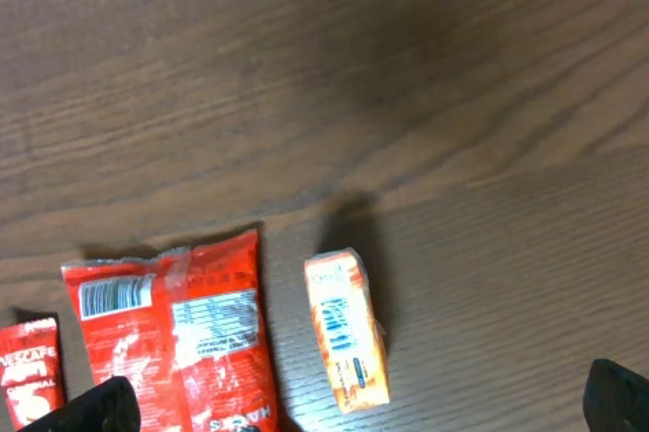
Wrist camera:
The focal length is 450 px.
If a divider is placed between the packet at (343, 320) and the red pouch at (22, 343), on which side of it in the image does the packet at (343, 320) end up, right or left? Right.
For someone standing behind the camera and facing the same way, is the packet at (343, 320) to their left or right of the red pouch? Right.
